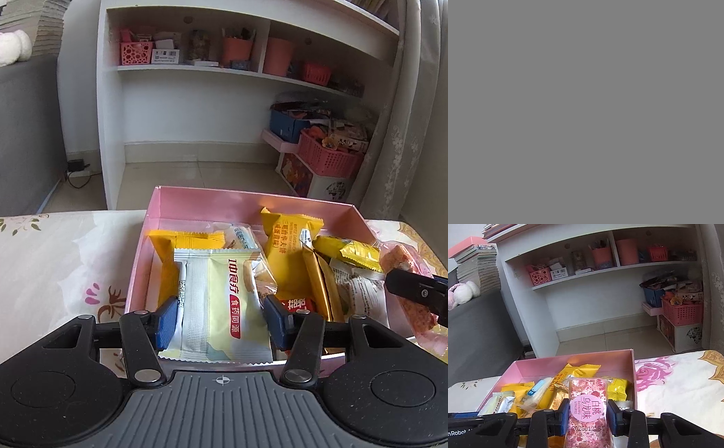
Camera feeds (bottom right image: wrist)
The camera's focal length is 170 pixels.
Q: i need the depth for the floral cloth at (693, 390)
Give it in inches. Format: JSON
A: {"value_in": 8.9}
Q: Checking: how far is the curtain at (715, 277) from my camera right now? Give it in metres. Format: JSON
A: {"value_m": 0.497}
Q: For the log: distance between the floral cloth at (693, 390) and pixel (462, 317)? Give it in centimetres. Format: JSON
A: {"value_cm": 86.9}
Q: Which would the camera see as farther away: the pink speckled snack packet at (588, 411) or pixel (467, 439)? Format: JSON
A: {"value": "pink speckled snack packet at (588, 411)"}
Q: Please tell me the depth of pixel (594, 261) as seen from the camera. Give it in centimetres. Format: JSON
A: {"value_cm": 93.9}
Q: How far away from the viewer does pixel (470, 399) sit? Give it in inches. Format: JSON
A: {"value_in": 13.5}
